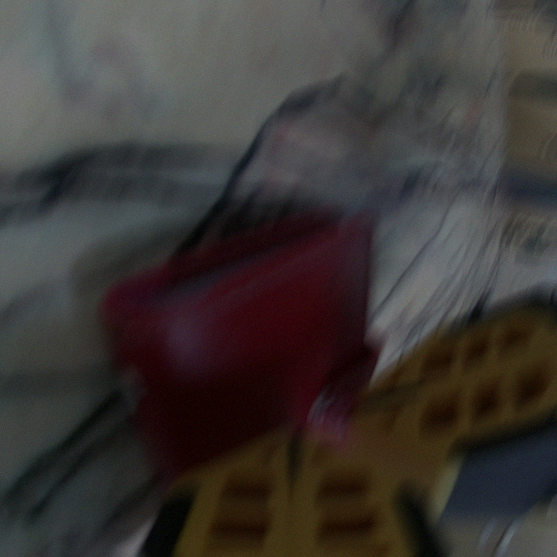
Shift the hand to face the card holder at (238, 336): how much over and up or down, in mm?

5 millimeters left and 40 millimeters up, then it's aligned.

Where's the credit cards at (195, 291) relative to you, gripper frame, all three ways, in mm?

Move 12 millimeters left, 50 millimeters up and 6 millimeters back.

